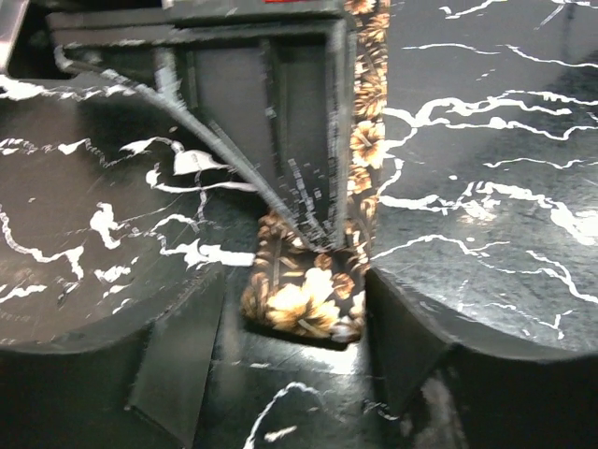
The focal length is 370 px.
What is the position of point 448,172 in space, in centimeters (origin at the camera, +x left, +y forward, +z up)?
(-7.1, 17.5, 2.7)

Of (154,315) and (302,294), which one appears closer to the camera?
(154,315)

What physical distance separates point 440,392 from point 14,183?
0.654 ft

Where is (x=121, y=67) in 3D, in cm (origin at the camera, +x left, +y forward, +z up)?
(6.3, 12.7, 5.6)

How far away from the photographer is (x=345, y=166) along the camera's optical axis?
126 mm

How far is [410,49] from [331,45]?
129 millimetres

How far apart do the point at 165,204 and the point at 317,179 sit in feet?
0.253

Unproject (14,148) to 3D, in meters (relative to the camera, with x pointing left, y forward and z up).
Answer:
(0.142, 0.180, 0.040)

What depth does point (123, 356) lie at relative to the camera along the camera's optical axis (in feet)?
0.219

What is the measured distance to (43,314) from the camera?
0.485 ft

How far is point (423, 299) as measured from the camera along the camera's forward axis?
0.351 feet

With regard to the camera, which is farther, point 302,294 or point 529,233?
point 529,233

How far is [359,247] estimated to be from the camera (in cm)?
14.3

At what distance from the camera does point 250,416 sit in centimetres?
13.3

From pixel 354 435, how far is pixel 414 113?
15.2 cm

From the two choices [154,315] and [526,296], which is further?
[526,296]

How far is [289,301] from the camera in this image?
13.2 cm

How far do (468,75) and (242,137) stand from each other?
0.142m

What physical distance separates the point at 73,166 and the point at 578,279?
23.7 cm

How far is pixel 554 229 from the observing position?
6.44 inches

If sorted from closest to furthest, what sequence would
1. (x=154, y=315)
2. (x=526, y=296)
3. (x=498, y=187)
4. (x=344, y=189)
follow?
(x=154, y=315)
(x=344, y=189)
(x=526, y=296)
(x=498, y=187)

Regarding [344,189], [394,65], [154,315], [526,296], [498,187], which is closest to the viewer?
[154,315]

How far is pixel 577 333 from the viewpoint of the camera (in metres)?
0.146
